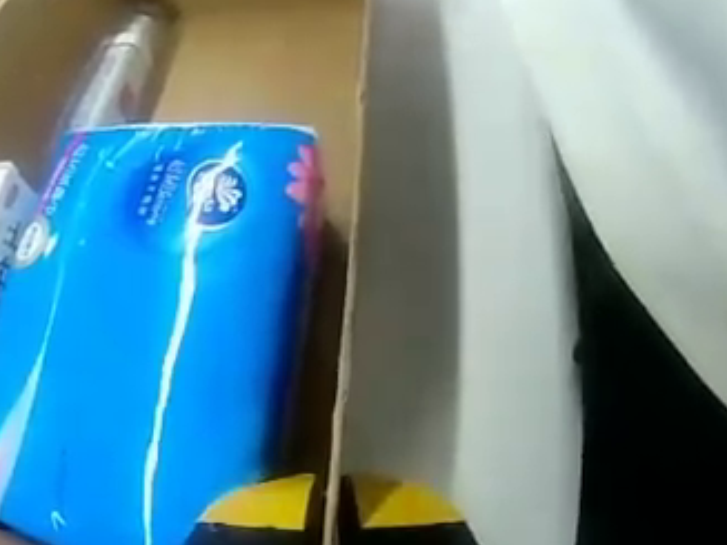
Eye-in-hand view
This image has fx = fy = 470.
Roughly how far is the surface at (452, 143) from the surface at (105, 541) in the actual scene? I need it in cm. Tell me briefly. ~19.1 cm
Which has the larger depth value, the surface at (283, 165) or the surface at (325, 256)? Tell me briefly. The surface at (325, 256).
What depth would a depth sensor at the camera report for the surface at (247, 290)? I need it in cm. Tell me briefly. About 11.2 cm from the camera.
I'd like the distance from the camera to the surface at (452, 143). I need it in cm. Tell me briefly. 19.7 cm from the camera.
